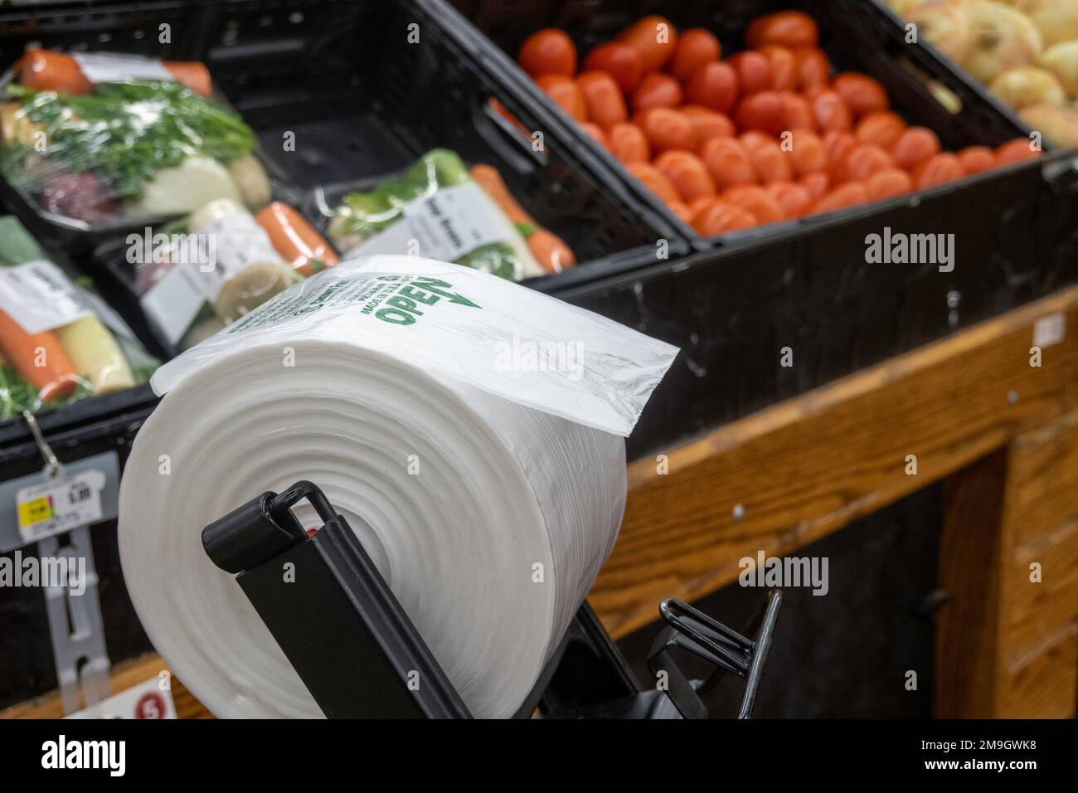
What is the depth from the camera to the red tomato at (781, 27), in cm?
258.0
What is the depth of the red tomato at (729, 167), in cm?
222.5
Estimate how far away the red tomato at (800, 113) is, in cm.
247.1
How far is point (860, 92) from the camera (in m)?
2.543
